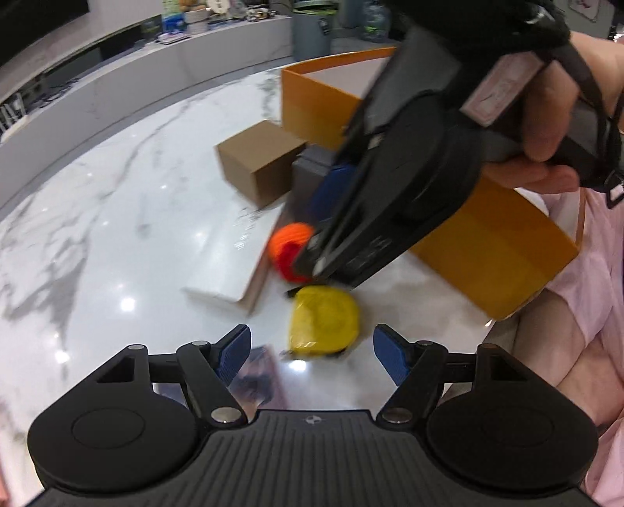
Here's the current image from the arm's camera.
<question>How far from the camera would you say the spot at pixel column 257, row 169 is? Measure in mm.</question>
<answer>The spot at pixel column 257, row 169 lies at roughly 201 mm from the camera.</answer>
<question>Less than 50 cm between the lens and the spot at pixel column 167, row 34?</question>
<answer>No</answer>
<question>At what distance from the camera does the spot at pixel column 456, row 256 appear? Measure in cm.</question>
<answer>The distance from the camera to the spot at pixel column 456, row 256 is 21.0 cm.</answer>
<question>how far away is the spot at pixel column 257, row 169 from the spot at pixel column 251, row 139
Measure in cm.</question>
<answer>Measured point to point, the spot at pixel column 251, row 139 and the spot at pixel column 257, row 169 are 4.2 cm apart.</answer>
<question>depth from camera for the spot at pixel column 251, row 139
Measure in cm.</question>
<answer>The spot at pixel column 251, row 139 lies at roughly 22.3 cm from the camera.</answer>
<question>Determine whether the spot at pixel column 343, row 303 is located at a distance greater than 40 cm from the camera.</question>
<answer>No</answer>
